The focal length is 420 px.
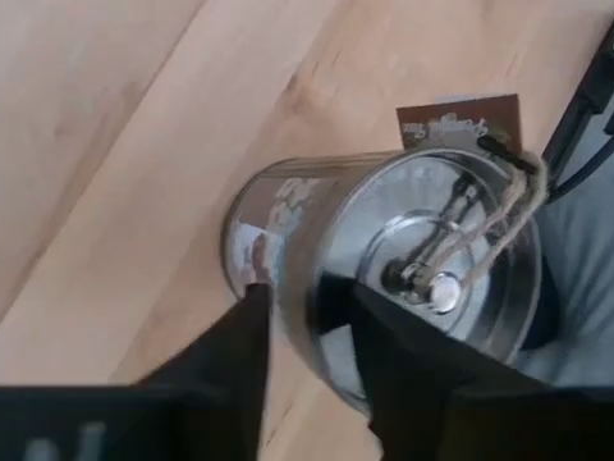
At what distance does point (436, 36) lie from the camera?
0.672 feet

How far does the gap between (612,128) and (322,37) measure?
18.5 centimetres

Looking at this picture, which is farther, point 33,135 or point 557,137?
point 557,137

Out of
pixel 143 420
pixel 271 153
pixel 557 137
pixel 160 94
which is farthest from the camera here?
pixel 557 137

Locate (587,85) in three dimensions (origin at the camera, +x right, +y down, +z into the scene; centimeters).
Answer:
(15.9, -8.3, 24.8)

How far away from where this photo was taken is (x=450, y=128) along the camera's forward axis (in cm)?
13.2

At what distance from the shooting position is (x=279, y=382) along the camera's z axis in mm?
196

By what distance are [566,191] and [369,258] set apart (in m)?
0.20

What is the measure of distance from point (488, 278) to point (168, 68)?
0.14m

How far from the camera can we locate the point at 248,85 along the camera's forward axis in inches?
6.71

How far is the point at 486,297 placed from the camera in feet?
0.43

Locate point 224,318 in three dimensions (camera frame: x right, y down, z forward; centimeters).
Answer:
(-1.7, 1.8, 8.2)

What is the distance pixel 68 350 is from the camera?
6.11 inches

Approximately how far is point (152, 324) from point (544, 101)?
0.24 m

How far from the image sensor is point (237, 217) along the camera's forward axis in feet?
0.53

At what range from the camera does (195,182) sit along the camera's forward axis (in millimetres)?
167

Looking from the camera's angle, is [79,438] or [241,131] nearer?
[79,438]
